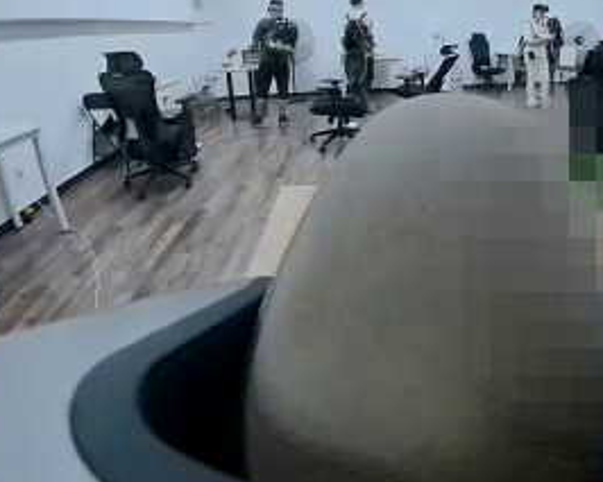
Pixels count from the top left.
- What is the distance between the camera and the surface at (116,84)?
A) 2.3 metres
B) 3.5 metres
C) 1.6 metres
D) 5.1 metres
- A)
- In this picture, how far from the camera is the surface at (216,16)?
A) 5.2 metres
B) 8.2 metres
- A)
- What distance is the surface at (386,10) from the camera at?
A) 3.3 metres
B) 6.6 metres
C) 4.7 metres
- C)
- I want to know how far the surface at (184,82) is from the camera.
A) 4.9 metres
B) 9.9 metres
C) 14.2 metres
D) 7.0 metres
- A)
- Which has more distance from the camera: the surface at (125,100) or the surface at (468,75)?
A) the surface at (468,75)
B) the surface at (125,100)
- A)
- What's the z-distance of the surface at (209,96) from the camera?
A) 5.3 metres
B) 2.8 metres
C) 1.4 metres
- A)
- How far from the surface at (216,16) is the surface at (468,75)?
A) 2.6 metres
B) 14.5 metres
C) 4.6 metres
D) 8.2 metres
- C)
